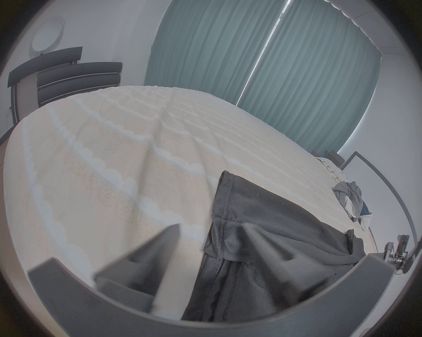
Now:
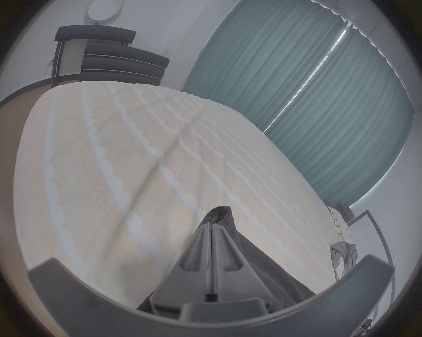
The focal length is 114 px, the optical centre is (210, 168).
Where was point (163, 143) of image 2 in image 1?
[147, 129]
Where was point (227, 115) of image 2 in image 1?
[197, 97]
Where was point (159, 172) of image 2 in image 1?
[155, 154]
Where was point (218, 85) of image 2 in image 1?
[178, 72]
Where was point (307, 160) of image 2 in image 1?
[285, 120]
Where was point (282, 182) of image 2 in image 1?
[270, 142]
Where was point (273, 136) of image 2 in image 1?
[247, 106]
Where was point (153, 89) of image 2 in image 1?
[118, 89]
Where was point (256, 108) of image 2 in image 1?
[222, 84]
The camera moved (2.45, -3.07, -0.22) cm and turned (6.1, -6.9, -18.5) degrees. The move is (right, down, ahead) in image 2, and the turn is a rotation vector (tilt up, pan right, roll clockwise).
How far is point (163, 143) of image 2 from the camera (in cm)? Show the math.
Match in image 1: (147, 129)
Lens distortion: too large to triangulate
Depth by eye ≈ 20.4 cm
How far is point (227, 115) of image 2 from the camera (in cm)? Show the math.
Match in image 1: (197, 97)
Lens distortion: too large to triangulate
Depth by eye ≈ 66.5 cm
